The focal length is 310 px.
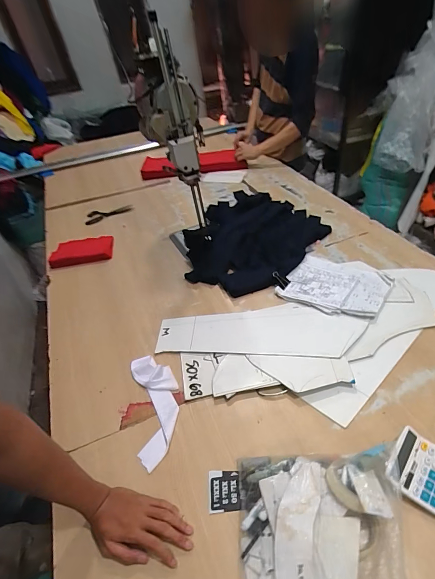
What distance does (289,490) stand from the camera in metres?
0.459

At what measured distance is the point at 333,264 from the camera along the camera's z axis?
1005mm

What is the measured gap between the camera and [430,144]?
5.968ft

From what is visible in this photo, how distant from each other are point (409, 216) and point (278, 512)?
2.199 meters

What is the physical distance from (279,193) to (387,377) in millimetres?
1057

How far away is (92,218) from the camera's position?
1536mm

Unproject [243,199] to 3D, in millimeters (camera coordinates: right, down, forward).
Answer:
(130, -353, 1404)

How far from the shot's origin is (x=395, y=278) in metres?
0.887

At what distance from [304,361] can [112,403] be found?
0.464 meters

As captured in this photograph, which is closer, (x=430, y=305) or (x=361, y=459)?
(x=361, y=459)

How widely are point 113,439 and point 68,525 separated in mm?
169

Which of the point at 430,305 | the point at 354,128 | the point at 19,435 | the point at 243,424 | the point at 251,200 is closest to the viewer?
the point at 19,435

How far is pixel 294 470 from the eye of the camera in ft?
1.580

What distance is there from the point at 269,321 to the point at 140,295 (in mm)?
475

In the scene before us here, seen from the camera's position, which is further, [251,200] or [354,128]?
[354,128]

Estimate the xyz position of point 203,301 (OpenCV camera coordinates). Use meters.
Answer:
(-0.032, 0.048, 0.970)

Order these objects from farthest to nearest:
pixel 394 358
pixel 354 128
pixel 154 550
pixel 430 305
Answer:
pixel 354 128 > pixel 430 305 > pixel 394 358 > pixel 154 550

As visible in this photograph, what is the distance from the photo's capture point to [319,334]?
764 millimetres

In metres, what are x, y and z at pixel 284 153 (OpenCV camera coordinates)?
(0.358, -0.651, 1.695)

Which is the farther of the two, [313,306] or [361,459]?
[313,306]

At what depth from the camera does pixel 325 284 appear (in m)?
0.907

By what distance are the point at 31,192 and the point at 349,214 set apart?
2.084 metres

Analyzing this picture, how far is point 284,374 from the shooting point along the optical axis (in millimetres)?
683
